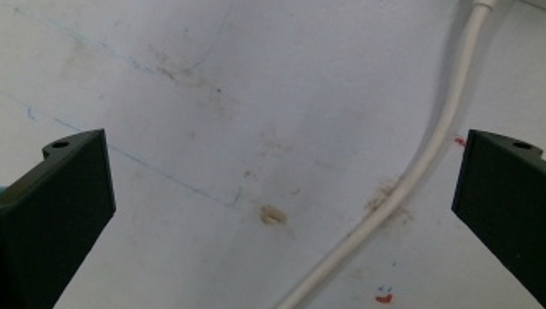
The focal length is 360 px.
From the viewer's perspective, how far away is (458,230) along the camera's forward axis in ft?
0.69

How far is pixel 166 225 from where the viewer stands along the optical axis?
22.1 cm

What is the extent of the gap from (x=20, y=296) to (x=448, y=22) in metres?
0.22

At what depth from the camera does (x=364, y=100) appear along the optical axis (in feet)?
0.68

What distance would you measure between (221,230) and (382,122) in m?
0.11

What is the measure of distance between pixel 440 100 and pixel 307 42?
81mm

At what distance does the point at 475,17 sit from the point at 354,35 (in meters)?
0.06

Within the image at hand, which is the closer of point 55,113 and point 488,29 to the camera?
point 488,29

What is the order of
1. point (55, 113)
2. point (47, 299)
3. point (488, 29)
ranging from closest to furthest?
point (47, 299), point (488, 29), point (55, 113)

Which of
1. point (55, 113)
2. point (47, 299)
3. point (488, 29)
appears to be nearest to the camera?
point (47, 299)

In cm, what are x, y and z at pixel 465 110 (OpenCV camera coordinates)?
(10.6, -2.4, 20.4)

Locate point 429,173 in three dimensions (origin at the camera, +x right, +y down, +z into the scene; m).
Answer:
(0.087, 0.011, 0.208)

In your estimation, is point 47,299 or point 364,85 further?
point 364,85

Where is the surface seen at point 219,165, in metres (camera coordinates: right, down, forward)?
(-0.032, 0.006, 0.216)

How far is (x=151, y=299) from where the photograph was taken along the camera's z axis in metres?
0.23

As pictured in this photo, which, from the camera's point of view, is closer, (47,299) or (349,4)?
(47,299)

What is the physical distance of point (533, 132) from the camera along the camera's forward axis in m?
0.20

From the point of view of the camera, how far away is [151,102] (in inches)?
8.48

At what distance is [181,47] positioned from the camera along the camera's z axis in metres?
0.21

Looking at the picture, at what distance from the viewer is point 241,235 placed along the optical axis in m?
0.22

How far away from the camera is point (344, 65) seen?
206mm

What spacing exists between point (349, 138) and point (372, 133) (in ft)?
0.04

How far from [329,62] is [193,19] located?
85 mm
